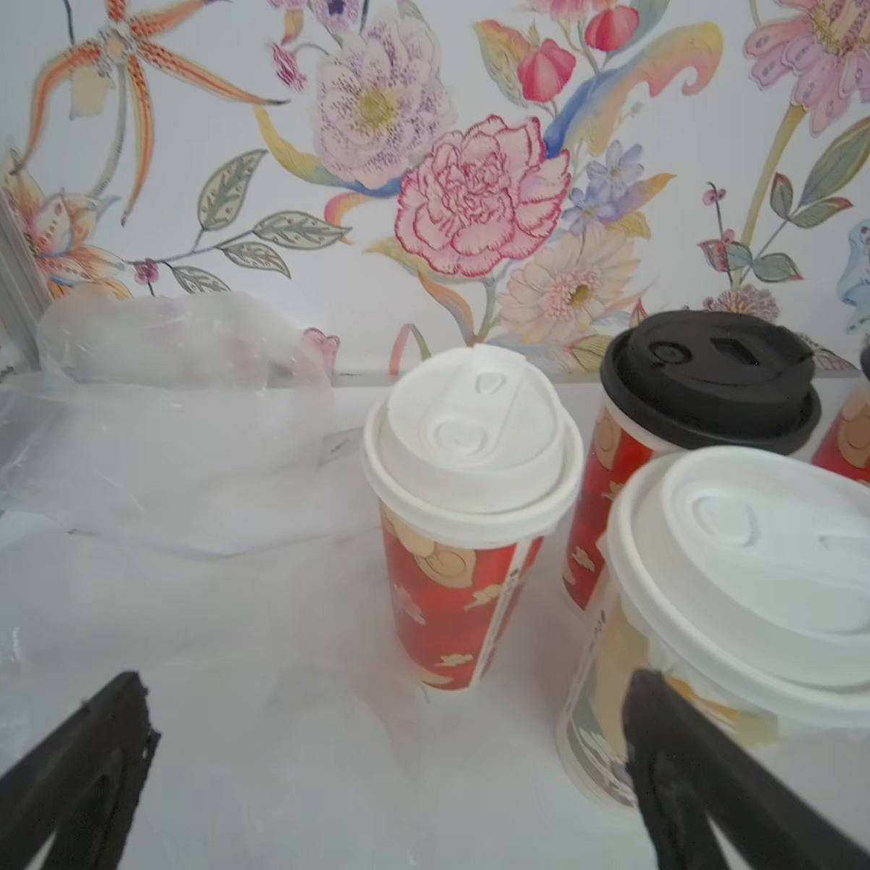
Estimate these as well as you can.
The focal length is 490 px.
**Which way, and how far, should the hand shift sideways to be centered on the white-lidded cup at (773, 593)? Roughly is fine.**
For the white-lidded cup at (773, 593): 11cm right.

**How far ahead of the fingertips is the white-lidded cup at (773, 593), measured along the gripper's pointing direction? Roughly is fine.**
The white-lidded cup at (773, 593): 4cm.

